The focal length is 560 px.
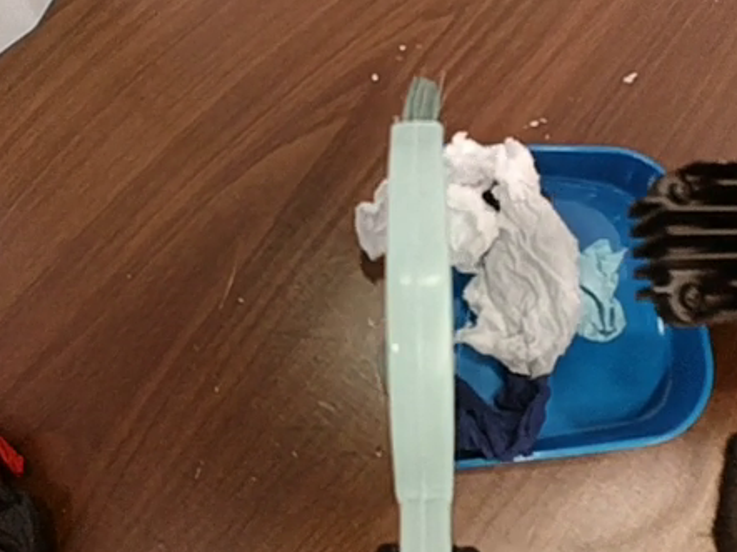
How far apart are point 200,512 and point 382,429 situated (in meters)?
0.077

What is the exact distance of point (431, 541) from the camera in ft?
0.268

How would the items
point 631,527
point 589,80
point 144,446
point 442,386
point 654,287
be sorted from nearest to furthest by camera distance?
1. point 442,386
2. point 654,287
3. point 631,527
4. point 144,446
5. point 589,80

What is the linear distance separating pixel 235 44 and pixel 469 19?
117 mm

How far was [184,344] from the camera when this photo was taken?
0.214 metres

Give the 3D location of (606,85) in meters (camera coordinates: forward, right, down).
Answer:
(0.241, 0.112, -0.092)

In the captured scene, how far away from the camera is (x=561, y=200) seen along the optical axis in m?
0.222

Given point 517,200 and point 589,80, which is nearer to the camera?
point 517,200

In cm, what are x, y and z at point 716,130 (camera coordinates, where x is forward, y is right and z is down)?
(23.1, 16.8, -7.2)

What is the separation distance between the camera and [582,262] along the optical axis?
208mm

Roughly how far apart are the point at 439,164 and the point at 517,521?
0.148 metres

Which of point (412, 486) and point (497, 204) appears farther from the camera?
point (497, 204)

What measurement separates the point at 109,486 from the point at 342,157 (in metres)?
0.167

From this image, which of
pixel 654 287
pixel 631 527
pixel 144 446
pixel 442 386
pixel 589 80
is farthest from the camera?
pixel 589 80

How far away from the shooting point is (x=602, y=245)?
0.213m

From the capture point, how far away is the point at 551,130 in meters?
0.235

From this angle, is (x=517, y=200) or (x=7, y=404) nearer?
(x=517, y=200)

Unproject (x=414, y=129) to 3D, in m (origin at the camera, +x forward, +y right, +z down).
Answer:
(0.104, 0.009, -0.028)

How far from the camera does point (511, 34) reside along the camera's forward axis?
253 millimetres

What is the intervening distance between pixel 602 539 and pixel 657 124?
0.186 meters

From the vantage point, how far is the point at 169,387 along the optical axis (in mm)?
209

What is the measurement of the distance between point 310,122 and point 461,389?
133 millimetres

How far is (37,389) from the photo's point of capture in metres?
0.212
